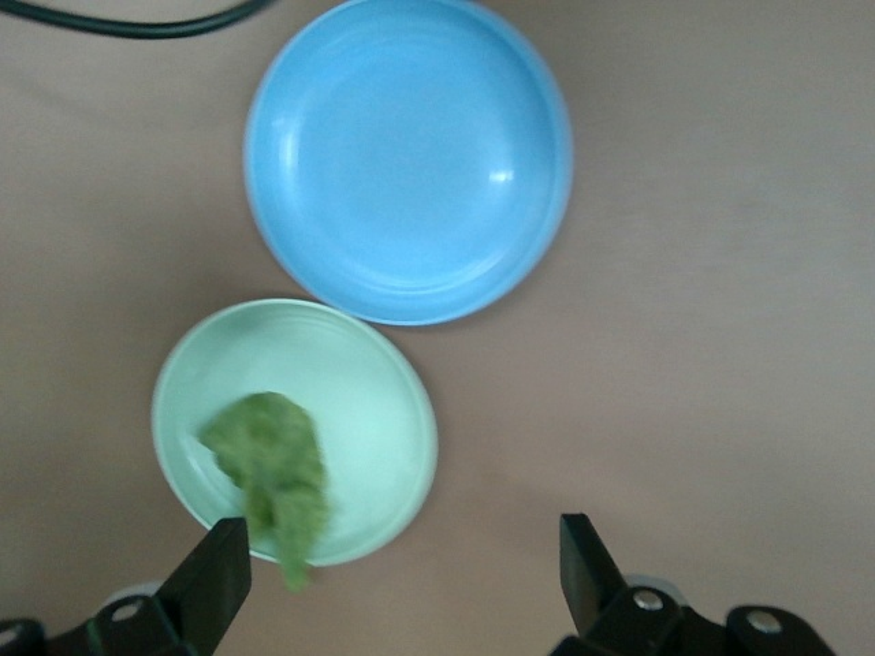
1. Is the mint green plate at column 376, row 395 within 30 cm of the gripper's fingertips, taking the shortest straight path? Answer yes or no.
Yes.
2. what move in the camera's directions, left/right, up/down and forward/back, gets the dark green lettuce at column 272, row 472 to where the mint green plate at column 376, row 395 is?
Right by 7.3 cm; up by 5.4 cm; back by 0.2 cm.
